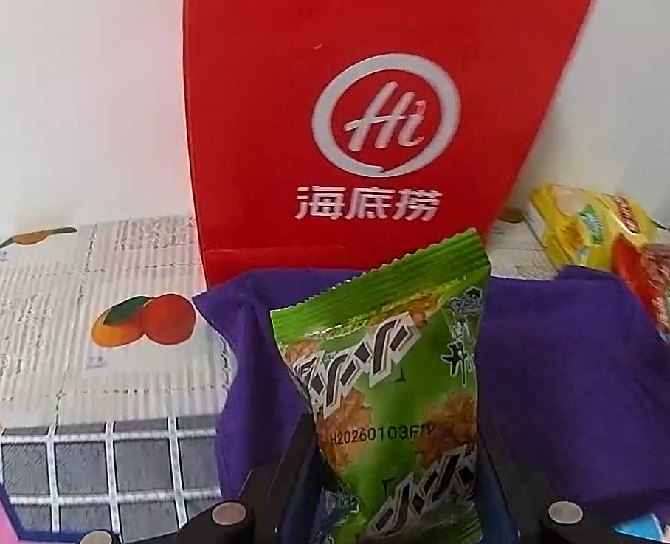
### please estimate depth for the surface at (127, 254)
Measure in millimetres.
365 millimetres.

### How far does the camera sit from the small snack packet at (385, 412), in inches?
3.6 inches.

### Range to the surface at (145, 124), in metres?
0.340 metres.

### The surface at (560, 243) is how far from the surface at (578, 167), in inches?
5.4 inches.

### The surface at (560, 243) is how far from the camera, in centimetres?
40.4 centimetres.

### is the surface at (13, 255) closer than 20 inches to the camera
Yes.

